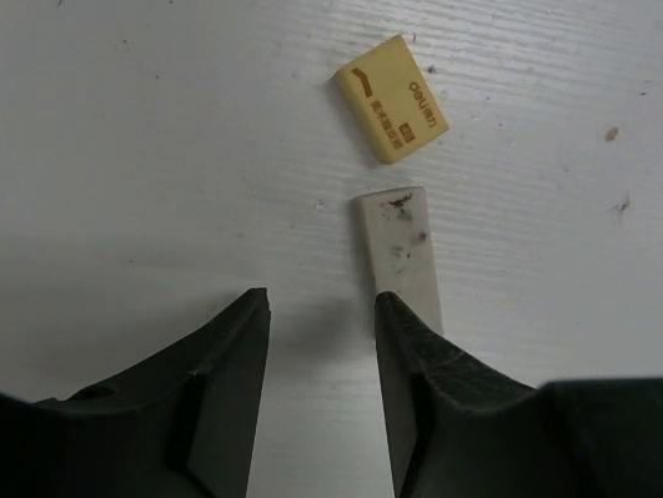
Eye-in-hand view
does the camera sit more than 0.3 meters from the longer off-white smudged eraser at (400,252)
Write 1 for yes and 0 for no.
0

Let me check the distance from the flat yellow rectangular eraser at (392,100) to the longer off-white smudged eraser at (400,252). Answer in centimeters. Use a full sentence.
The distance separating the flat yellow rectangular eraser at (392,100) and the longer off-white smudged eraser at (400,252) is roughly 4.6 centimeters.

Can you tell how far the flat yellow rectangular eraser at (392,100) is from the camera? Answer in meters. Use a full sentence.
In camera coordinates, the flat yellow rectangular eraser at (392,100) has a depth of 0.143 meters.

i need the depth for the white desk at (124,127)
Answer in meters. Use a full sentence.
Looking through the camera, the white desk at (124,127) is about 0.144 meters away.

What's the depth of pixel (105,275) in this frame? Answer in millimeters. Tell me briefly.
The distance between the lens and pixel (105,275) is 150 millimeters.

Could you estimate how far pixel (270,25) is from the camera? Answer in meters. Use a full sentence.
Relative to the camera, pixel (270,25) sits at a depth of 0.146 meters.

